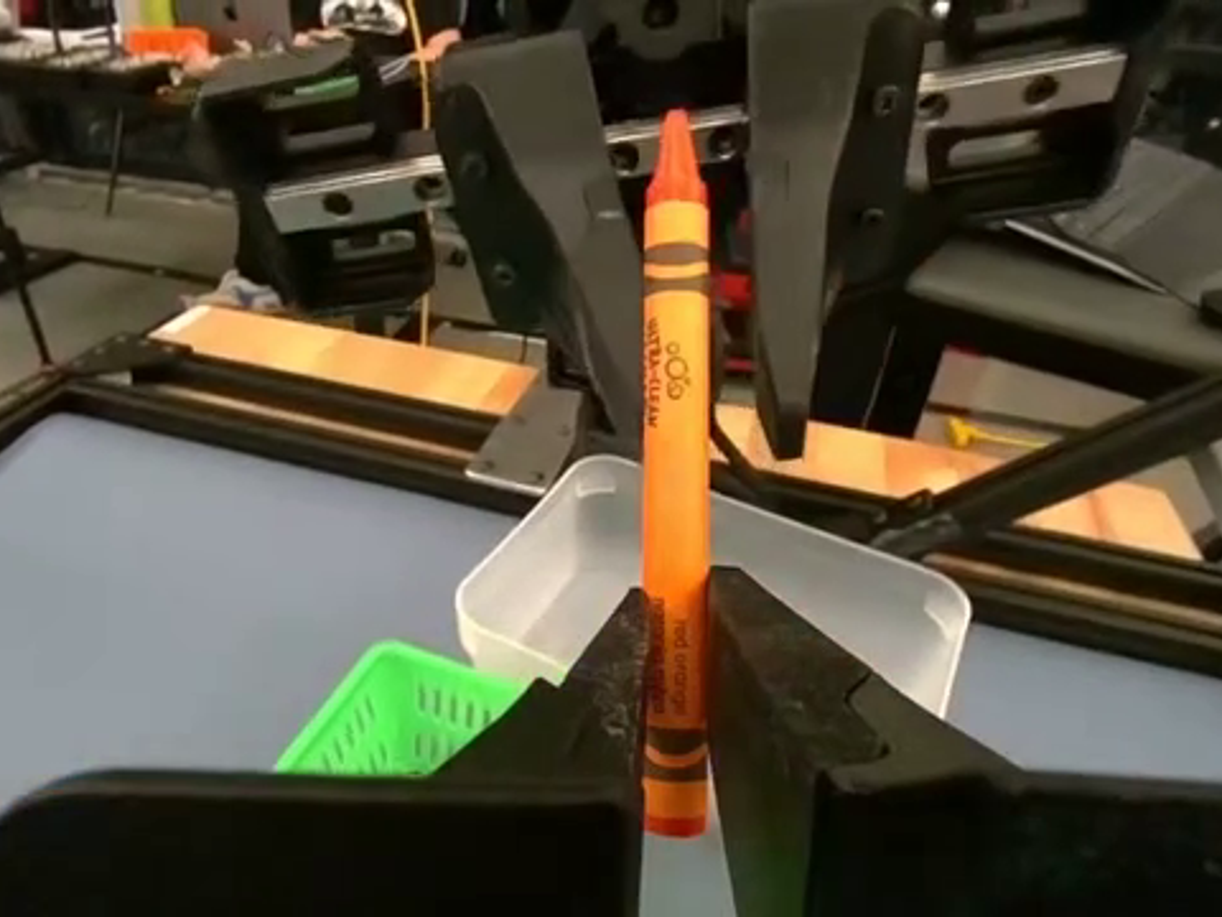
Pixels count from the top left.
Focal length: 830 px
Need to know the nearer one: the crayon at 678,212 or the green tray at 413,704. crayon
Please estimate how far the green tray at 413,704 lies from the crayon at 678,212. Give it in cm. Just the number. 26.0
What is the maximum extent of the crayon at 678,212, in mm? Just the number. 92
